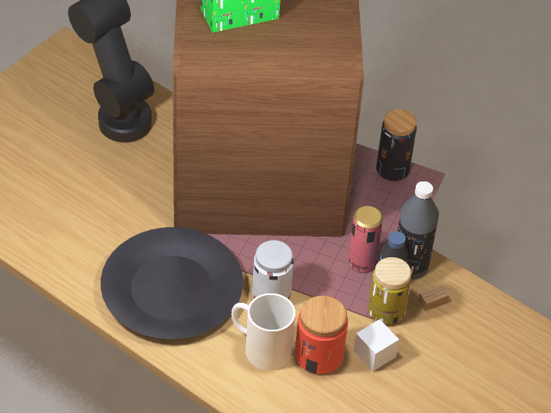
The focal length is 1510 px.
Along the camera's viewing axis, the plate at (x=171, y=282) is 2.76 metres out.
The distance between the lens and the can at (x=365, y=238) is 2.72 metres.
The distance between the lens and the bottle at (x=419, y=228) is 2.69 metres.
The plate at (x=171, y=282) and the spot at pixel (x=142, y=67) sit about 0.45 metres from each other.
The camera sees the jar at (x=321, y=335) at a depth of 2.56 metres.
